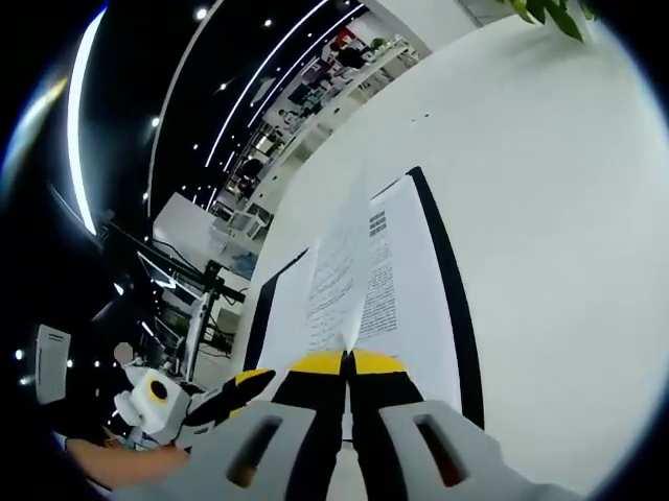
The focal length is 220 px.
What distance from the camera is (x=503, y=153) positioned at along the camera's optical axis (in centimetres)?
17.3

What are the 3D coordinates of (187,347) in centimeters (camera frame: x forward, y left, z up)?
(54.9, 51.4, -30.5)

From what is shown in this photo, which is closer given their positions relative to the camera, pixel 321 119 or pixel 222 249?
pixel 321 119

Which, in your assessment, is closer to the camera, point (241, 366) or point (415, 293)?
point (415, 293)

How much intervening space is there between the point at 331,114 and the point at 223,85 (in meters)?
3.02

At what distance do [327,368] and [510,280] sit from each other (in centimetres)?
14.1

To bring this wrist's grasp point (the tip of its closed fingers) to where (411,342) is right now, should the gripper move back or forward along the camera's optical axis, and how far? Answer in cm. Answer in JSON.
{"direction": "forward", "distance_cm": 3.5}

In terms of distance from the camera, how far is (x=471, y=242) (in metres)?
0.17

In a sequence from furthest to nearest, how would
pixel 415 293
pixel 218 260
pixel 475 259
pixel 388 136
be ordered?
pixel 218 260 > pixel 388 136 > pixel 415 293 > pixel 475 259

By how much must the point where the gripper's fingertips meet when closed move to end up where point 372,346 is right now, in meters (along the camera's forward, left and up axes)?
(0.065, -0.023, -0.022)

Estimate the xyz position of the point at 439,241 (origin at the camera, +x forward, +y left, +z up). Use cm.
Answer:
(19.8, -9.3, 1.3)

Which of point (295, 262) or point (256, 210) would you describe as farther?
point (256, 210)

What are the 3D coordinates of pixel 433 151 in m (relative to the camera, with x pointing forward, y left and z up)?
(0.272, -0.129, 0.148)

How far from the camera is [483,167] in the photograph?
0.625 feet

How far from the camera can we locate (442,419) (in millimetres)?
48

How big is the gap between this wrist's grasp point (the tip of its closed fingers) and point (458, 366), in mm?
80

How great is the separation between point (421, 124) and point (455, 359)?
1.249 ft

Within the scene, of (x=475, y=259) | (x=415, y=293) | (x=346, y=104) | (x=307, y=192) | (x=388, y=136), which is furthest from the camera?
(x=346, y=104)

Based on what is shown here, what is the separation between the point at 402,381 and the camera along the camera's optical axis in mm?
73

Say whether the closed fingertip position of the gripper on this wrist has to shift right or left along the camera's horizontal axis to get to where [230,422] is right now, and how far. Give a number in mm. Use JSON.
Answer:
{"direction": "left", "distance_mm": 37}

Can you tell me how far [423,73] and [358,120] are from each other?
305mm

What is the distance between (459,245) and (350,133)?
0.65 metres

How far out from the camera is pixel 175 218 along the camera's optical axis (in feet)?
11.65

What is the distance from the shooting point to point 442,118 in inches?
11.48

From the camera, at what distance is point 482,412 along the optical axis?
94 mm

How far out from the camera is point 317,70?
138.98 inches

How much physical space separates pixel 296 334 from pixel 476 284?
25.6 centimetres
